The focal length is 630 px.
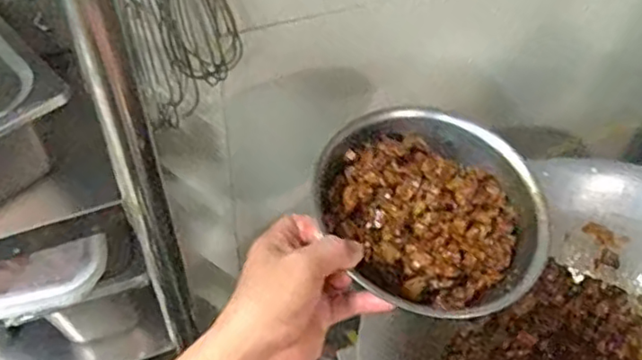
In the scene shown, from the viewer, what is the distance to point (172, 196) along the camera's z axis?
2.928ft

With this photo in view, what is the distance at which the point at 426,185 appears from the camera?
51.2cm

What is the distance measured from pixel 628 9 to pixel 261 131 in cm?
51.5

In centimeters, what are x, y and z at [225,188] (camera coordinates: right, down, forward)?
(-12.0, 1.1, 79.9)

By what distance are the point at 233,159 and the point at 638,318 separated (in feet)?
1.804

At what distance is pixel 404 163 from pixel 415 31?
9.95 inches

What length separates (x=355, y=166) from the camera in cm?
55.4

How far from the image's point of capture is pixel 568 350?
0.792m

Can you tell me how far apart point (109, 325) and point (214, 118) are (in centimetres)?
32.5

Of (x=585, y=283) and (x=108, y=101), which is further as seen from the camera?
(x=585, y=283)

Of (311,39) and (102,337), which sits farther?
(102,337)

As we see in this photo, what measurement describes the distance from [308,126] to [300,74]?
0.082 metres

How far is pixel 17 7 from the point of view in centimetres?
59.0

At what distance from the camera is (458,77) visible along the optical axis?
2.599 feet

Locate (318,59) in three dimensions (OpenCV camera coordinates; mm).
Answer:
(-3, -133, 700)

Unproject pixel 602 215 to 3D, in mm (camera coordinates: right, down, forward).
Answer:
(360, 46, 812)

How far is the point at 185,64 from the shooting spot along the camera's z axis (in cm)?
58.5

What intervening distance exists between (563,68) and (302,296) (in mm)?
612

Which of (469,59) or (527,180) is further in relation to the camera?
(469,59)

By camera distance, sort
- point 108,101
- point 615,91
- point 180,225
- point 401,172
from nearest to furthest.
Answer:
point 108,101 < point 401,172 < point 180,225 < point 615,91

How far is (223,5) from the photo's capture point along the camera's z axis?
1.905 ft

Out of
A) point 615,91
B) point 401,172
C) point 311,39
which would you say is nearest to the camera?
point 401,172

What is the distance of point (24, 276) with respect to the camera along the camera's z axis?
61.6 cm
